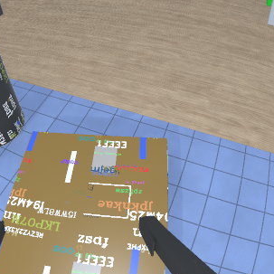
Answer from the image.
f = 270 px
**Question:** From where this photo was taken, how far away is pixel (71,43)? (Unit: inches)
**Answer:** 68.6in

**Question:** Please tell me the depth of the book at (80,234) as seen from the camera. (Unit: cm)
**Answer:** 20.9cm

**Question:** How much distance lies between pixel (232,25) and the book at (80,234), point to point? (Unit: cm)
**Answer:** 215.6cm

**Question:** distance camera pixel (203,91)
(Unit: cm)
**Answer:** 146.4cm

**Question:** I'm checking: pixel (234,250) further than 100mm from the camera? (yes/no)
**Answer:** yes

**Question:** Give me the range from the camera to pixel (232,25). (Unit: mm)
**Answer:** 1950mm

